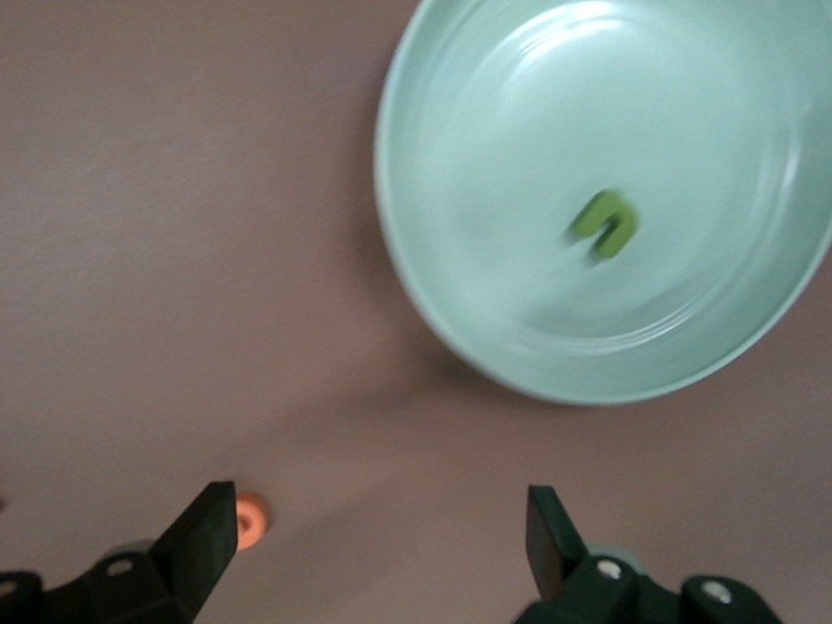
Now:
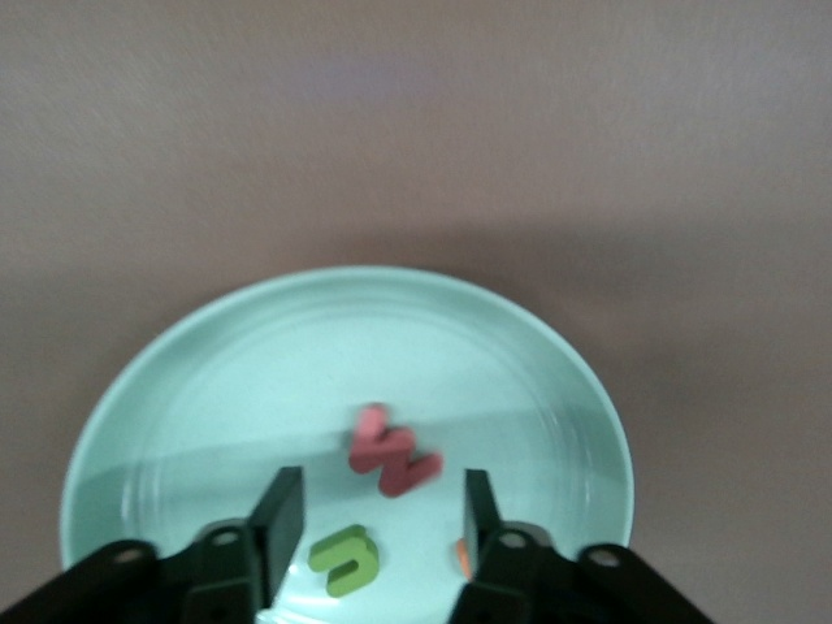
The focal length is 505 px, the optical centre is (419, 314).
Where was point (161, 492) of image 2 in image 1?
[438, 212]
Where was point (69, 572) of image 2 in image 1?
on the gripper
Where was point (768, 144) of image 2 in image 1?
out of view
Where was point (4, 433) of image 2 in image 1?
[299, 219]
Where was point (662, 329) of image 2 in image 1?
out of view
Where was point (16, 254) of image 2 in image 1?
[257, 54]
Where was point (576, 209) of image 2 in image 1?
out of view
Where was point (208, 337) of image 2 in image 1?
[435, 38]
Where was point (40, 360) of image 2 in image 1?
[304, 142]
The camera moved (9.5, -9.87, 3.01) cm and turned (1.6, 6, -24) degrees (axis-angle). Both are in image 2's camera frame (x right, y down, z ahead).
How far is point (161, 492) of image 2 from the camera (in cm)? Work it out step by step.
Match in image 1: (438, 212)
Lens distortion: small
With the camera's turn undone = (438, 212) rotated by (-1.6, -6, 24) degrees = (423, 232)
Disparity in x = 423 − 161 = 262 px
Pixels from centre = 423 − 419 = 4 px
Depth = (focal length × move right − pixels from centre × move ahead) ÷ disparity = (505 × 9.5 − 4 × 3.01) ÷ 262 = (4797.5 − 12.04) ÷ 262 = 4785.46 ÷ 262 = 18.3 cm
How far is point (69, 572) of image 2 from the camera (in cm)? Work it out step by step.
Match in image 1: it moves with the camera, so can't triangulate
Depth ≈ 10.5 cm
